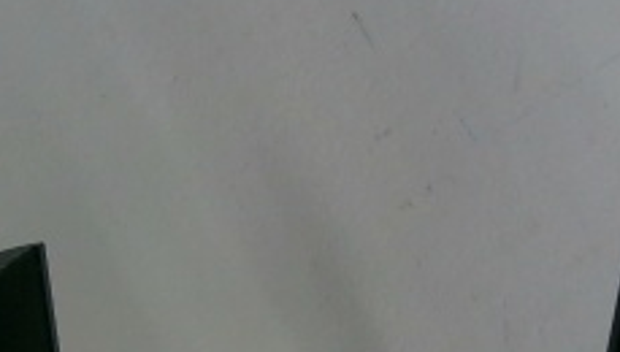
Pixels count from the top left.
Estimate how far from the lens pixel (x=266, y=20) is.
=> 8.8 inches
Tell me the distance from the viewpoint to pixel (x=488, y=291).
=> 8.6 inches
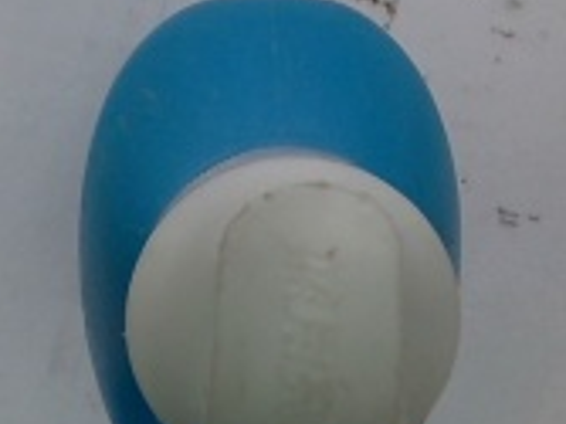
Estimate how far from the lens pixel (x=476, y=395) is.
=> 11.0 inches
Tell me the distance from the viewpoint to pixel (x=52, y=391).
=> 10.4 inches
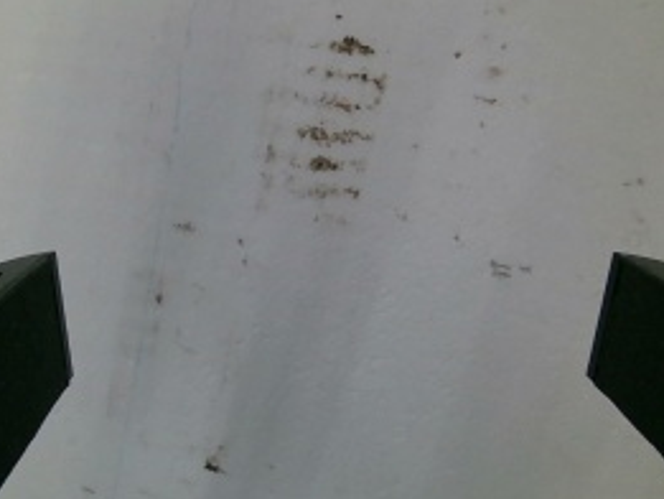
Estimate how far from the lens pixel (x=515, y=210) is.
=> 8.7 inches
Tell me the distance from the viewpoint to pixel (x=527, y=398).
=> 9.1 inches
